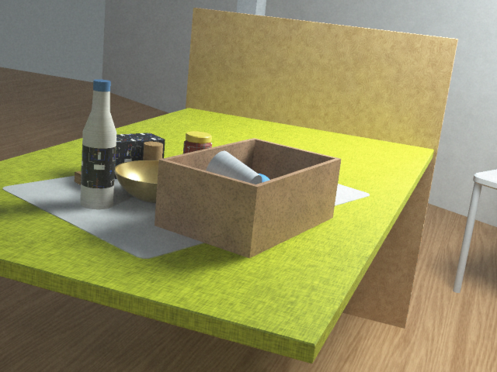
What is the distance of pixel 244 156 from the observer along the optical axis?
1387 millimetres

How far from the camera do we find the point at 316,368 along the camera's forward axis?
1.973m

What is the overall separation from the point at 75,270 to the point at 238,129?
1166mm

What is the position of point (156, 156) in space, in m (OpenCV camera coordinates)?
(-0.193, -0.061, 1.450)

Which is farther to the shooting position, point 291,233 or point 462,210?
point 462,210

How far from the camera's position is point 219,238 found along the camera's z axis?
3.715 feet

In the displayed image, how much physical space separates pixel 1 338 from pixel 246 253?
3.759ft

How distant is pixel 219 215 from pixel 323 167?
243 mm

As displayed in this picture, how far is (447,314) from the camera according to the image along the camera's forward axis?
7.915ft

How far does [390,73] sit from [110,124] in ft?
3.701

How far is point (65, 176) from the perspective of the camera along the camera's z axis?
56.82 inches

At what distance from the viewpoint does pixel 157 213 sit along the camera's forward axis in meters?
1.198

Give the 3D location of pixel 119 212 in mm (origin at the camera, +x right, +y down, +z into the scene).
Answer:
(-235, 49, 1253)

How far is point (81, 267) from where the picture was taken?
1.009m

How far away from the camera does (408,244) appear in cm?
220.3

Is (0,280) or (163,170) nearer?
(163,170)

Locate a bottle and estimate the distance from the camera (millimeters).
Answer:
[99, 151], 1227 millimeters

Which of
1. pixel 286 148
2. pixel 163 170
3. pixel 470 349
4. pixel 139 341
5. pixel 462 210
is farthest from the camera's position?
pixel 462 210
